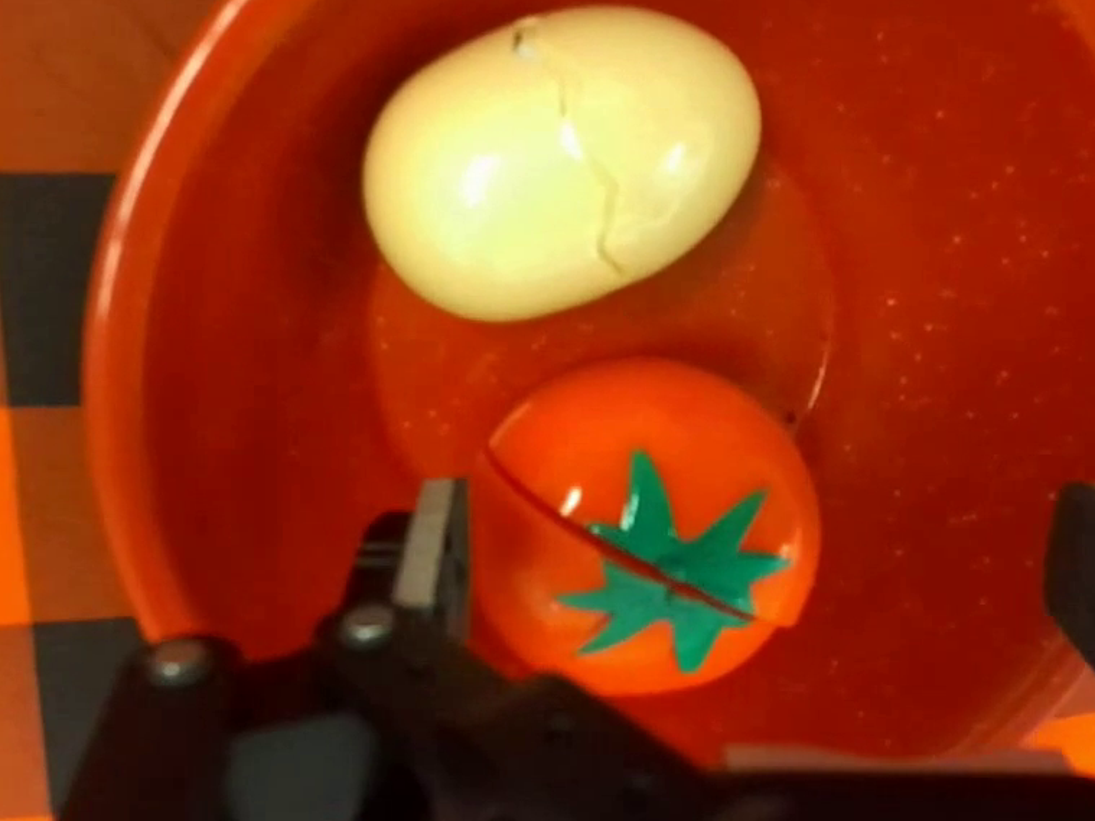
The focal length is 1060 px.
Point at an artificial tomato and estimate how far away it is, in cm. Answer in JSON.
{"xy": [670, 543], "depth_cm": 16.8}
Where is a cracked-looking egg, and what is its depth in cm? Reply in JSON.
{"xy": [561, 165], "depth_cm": 15.5}
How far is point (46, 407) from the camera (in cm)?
19.4
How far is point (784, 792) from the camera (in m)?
0.09
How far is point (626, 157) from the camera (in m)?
0.16
